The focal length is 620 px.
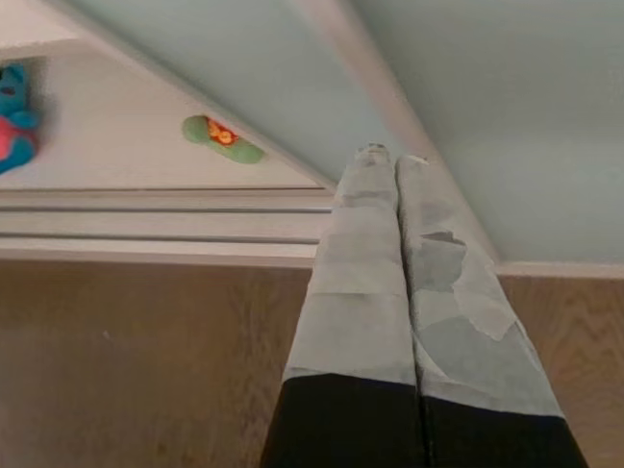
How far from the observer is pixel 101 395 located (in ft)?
3.204

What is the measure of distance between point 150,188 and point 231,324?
0.761 feet

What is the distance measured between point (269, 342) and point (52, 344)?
1.224ft

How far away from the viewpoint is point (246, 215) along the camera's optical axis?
2.849ft

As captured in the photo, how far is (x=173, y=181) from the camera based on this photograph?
0.902 meters

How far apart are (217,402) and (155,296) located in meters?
0.191

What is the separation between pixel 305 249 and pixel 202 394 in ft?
0.915

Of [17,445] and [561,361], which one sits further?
[17,445]

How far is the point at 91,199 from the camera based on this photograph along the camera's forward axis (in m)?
0.947

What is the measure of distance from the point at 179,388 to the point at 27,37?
63.8 centimetres

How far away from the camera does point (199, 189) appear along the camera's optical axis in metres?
0.894

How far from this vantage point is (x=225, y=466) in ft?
2.949

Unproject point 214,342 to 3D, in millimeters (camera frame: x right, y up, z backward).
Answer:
(-142, -159, -933)

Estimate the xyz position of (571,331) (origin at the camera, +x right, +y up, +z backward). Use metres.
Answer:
(0.335, -0.124, -0.791)

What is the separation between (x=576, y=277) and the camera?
79.7 centimetres

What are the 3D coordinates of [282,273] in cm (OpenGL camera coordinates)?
(-4.2, -5.6, -91.5)

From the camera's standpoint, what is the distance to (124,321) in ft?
3.229

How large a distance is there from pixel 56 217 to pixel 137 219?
0.467 feet

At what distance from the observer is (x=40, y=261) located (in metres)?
1.052
